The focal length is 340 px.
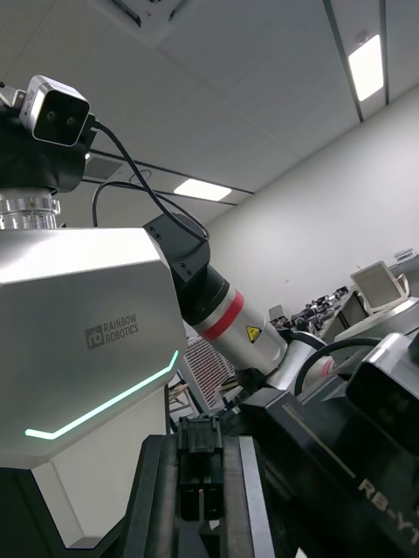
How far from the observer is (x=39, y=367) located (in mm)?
222

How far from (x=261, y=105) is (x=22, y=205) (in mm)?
3328

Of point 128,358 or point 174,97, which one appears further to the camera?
point 174,97

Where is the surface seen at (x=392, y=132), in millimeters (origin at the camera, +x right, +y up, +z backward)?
(2344, 1852, -4242)

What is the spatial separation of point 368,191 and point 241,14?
3009mm

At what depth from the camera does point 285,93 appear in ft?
10.286

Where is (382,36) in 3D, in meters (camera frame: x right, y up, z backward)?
(1.565, 2.148, -2.983)

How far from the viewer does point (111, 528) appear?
0.271 m

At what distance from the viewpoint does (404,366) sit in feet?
0.470

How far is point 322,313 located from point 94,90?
2742 mm

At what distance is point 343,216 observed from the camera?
458.3cm

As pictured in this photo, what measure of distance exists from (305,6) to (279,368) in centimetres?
272.1

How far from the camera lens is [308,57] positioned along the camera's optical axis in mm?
2790

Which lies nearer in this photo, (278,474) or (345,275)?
(278,474)

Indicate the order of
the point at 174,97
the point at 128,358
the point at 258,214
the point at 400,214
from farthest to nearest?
the point at 258,214 → the point at 400,214 → the point at 174,97 → the point at 128,358

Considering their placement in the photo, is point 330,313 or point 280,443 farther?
point 330,313

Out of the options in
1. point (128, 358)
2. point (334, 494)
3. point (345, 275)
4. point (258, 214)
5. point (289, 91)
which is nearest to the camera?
point (334, 494)

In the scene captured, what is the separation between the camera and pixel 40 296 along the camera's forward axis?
227 mm

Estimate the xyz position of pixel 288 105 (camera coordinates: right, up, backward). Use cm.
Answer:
(82.1, 171.8, -333.8)

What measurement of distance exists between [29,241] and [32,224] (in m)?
0.063

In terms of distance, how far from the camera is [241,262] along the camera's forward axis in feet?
17.859

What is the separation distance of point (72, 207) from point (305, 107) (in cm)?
263.0

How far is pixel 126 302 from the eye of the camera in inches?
11.48
